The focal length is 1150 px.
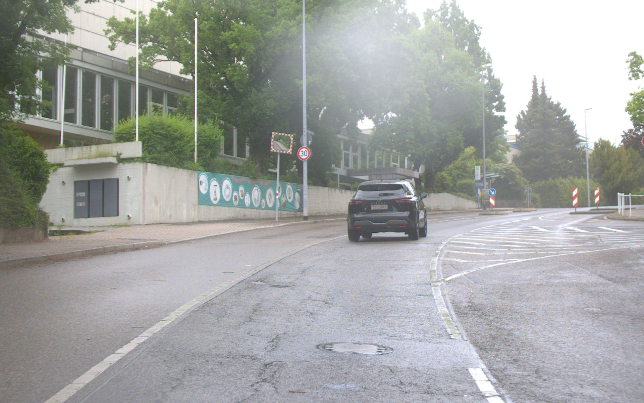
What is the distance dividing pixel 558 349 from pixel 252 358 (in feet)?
10.5

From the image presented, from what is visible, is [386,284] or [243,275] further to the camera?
[243,275]

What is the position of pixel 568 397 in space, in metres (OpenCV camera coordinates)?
(1.91, 1.52, 8.83)

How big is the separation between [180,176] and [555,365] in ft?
123

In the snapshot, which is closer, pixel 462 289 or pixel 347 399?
pixel 347 399

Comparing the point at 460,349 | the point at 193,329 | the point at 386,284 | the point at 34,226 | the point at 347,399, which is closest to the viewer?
the point at 347,399

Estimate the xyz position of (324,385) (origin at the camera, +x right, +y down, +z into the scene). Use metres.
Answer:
(0.04, 1.46, 9.01)

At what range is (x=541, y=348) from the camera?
11446 millimetres

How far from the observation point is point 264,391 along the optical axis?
8.78 m

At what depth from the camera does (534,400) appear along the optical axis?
8.68 metres

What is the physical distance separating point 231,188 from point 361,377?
1646 inches

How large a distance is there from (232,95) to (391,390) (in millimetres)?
48063

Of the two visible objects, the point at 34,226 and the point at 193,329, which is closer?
the point at 193,329

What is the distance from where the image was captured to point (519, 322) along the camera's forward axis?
43.7 feet

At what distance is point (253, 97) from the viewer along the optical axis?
5747cm

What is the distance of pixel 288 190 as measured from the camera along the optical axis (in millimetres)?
56729

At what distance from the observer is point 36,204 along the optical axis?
28.8m

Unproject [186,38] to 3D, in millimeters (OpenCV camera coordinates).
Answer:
(-6845, -8135, 59261)

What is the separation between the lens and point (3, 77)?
94.5 feet

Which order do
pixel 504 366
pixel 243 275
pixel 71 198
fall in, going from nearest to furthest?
pixel 504 366 → pixel 243 275 → pixel 71 198

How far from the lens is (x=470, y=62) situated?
261ft

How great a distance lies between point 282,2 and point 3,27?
1050 inches

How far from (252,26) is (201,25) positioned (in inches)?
120
